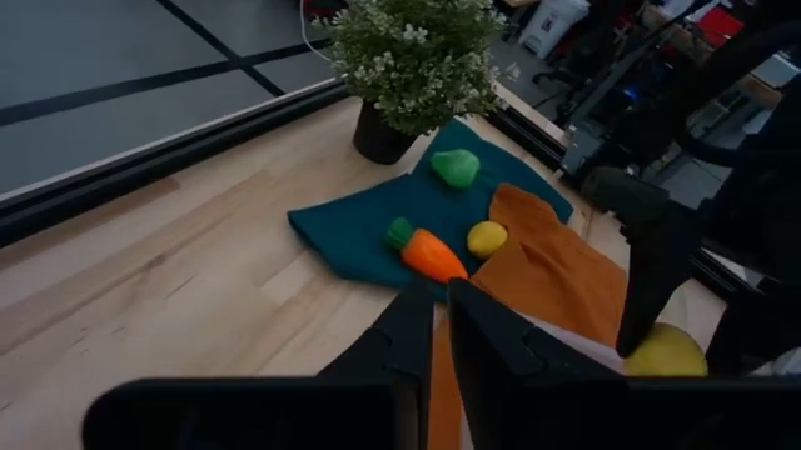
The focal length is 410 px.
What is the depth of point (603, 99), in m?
2.896
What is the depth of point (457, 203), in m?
0.502
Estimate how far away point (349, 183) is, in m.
0.454
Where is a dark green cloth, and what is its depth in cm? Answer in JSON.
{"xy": [343, 225], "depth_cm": 39.4}
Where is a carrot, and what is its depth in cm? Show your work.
Position in the image: (427, 255)
Edges: (415, 269), (437, 239)
Apparent span = √((437 − 415)² + (269 − 239)²) = 37 px
Physical span ≈ 3.6 cm
Depth = focal length × physical span ÷ apparent span = 410 × 3.6 ÷ 37 = 39.9 cm
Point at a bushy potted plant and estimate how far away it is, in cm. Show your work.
Position in the image: (409, 61)
Edges: (346, 81), (493, 81)
Apparent span = 493 − 346 = 147 px
Physical span ≈ 14.3 cm
Depth = focal length × physical span ÷ apparent span = 410 × 14.3 ÷ 147 = 39.9 cm
